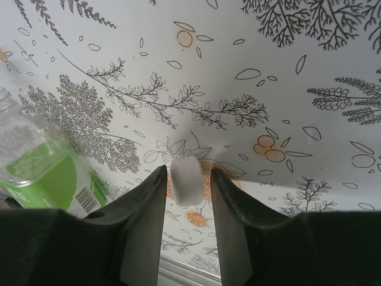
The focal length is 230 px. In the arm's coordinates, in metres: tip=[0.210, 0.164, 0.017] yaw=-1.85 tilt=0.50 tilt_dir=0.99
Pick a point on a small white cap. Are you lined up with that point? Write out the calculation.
Small white cap: pixel (187, 179)
Going straight down, the gripper lands at: (188, 172)
Error right in the image ≈ 0.001 m
Error up in the image ≈ -0.002 m
Image right, in the arm's axes = (cos(yaw), sin(yaw)) = (cos(-1.85), sin(-1.85)) = (-0.276, -0.961)
Image up, in the arm's axes = (-sin(yaw), cos(yaw)) = (0.961, -0.276)
Move = error right · image right + error up · image up = 0.001 · (-0.276, -0.961) + (-0.002) · (0.961, -0.276) = (-0.002, 0.000) m
Target = tip + move = (0.210, 0.164) + (-0.002, 0.000) = (0.208, 0.164) m
Distance to move = √((-0.002)² + 0.000²) = 0.002 m
Lined up (within 0.02 m)? 0.002 < 0.02, so yes
